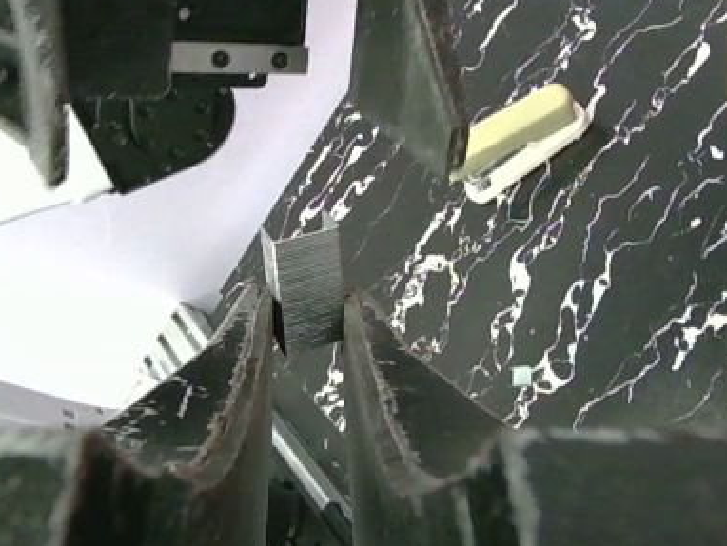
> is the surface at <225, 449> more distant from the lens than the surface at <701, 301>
No.
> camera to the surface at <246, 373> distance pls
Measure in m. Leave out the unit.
0.099
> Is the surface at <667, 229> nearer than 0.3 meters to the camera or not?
No.
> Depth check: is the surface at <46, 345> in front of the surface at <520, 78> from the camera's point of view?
No.
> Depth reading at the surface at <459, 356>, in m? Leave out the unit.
0.545
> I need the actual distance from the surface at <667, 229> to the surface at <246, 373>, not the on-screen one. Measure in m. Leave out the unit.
0.428
